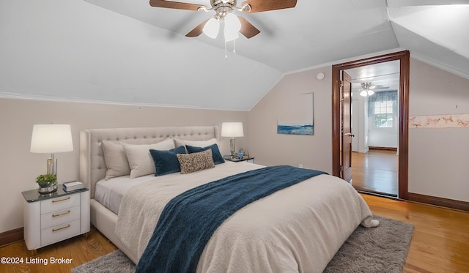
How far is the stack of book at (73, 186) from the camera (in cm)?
241.4
